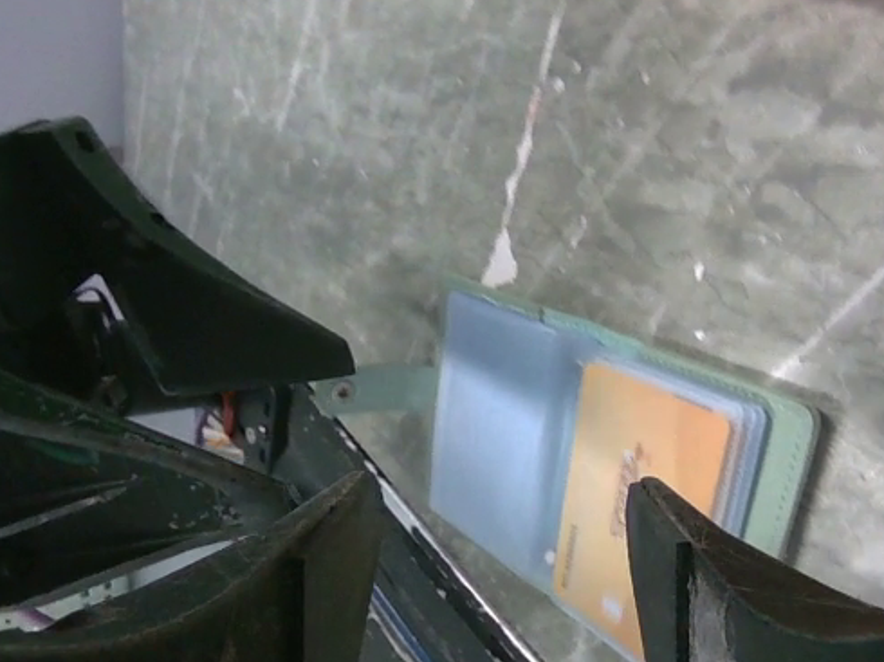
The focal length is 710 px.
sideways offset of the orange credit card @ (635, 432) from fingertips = Right: 34 mm.
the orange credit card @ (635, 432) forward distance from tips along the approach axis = 43 mm.
